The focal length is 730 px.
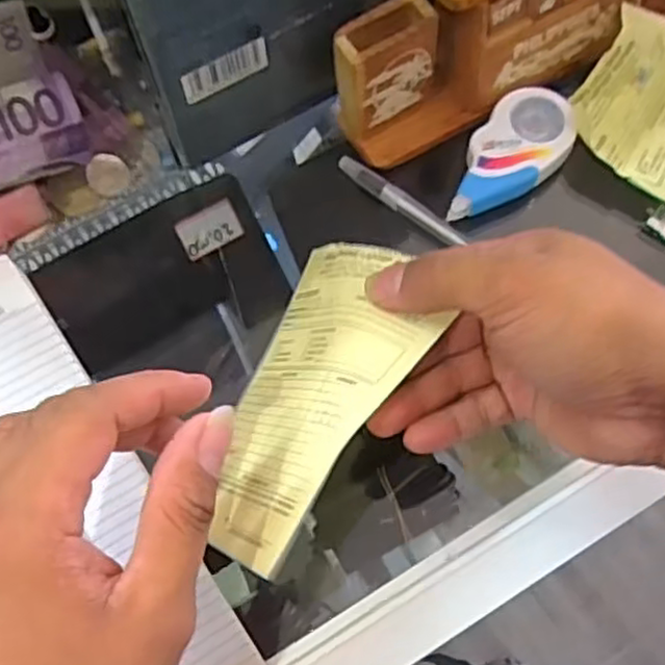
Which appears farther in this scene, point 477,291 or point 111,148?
point 111,148

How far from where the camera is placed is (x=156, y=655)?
0.205m

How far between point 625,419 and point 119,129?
297 millimetres

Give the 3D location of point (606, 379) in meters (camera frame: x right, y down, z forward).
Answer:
(0.095, 0.017, 0.247)

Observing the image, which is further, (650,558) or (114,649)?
(650,558)

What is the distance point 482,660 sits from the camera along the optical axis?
4.195 ft

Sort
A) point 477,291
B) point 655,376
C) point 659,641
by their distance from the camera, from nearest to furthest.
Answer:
point 655,376 → point 477,291 → point 659,641

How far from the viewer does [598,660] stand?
1.215m

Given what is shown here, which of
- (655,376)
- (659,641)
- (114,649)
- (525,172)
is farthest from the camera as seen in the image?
(659,641)

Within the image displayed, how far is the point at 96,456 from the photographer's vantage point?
0.219 m

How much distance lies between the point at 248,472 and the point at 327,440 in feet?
0.159

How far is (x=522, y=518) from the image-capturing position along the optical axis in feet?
1.126

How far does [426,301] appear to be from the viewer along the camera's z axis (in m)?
0.286

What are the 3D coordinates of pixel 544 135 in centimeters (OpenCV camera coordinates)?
(11.6, -10.3, 41.3)

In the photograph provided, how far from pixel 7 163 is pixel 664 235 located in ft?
1.070

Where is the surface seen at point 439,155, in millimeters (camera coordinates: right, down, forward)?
(67, -104, 467)

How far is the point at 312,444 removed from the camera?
27.4 centimetres

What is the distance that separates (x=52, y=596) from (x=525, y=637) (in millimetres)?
1262

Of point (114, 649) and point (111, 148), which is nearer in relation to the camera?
point (114, 649)

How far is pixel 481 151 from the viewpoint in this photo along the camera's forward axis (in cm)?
40.4

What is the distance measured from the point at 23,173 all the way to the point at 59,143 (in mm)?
22

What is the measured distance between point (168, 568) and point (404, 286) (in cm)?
14.3

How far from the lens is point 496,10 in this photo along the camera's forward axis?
38.6cm
